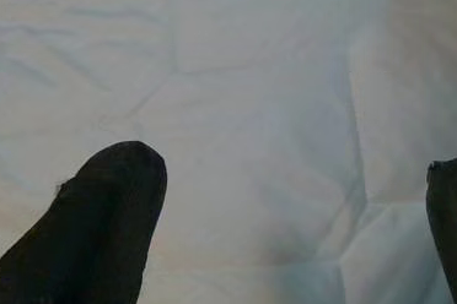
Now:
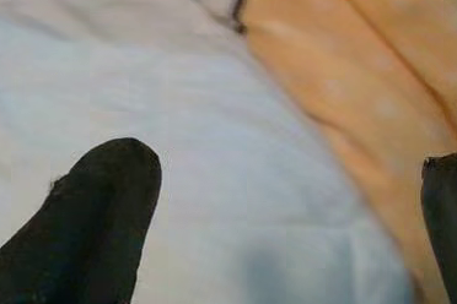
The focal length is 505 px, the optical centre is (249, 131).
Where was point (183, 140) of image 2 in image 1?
hidden
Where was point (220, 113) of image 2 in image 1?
[207, 152]
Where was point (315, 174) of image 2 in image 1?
[303, 209]
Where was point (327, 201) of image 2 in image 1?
[317, 235]
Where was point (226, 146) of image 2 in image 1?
[215, 186]
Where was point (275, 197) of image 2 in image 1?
[265, 236]
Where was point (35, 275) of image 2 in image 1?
on the gripper
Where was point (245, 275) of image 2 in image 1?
out of view
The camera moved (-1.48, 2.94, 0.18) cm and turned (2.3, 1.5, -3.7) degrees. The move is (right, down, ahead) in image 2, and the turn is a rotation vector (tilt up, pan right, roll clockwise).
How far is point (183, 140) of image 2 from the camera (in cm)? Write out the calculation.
In image 1: hidden, so can't triangulate
Depth ~ 25.7 cm
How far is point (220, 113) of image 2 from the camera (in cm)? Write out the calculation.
In image 1: (207, 152)
Lens distortion: small
Corrected for the turn = (207, 152) rotated by (-2.3, -1.5, 3.7) degrees = (192, 169)
Parallax in y = 169 - 113 = 56 px
Pixels from centre = 169 - 131 = 38 px
Depth = (focal length * move down - pixels from centre * move ahead) / parallax = (505 * 2.94 - 38 * 0.18) / 56 = (1484.7 - 6.84) / 56 = 1477.86 / 56 = 26.4 cm
